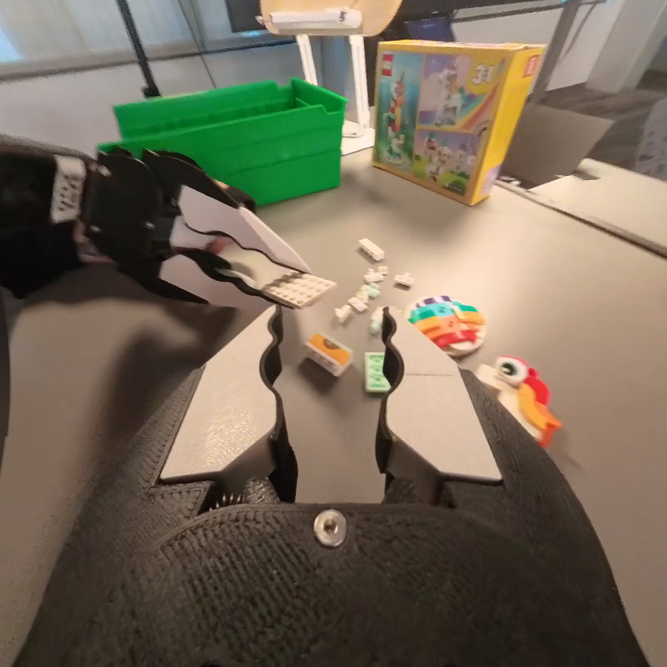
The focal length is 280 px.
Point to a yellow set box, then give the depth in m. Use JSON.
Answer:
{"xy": [451, 115], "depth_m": 0.323}

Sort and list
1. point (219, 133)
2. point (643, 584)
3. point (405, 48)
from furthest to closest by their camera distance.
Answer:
point (405, 48), point (219, 133), point (643, 584)

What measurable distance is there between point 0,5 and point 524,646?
10.191 feet

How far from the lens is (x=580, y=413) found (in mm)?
181

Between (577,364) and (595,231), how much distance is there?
0.668 feet

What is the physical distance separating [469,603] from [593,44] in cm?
559.7

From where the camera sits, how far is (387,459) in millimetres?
75

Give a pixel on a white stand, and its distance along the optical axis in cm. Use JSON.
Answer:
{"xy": [361, 90], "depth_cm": 48.5}

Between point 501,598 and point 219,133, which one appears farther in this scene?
point 219,133

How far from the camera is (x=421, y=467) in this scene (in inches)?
2.56

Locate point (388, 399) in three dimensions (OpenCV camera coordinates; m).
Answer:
(0.016, 0.019, 0.081)

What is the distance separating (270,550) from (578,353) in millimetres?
255

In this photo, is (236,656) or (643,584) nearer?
(236,656)

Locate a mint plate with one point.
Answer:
(375, 371)

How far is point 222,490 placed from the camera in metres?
0.063

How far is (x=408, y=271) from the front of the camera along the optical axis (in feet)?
0.933

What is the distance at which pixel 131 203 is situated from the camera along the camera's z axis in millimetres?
193

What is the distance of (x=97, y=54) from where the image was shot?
184.1cm

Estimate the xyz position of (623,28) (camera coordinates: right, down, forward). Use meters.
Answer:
(3.257, -3.421, 3.141)

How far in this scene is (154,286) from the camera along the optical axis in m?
0.214
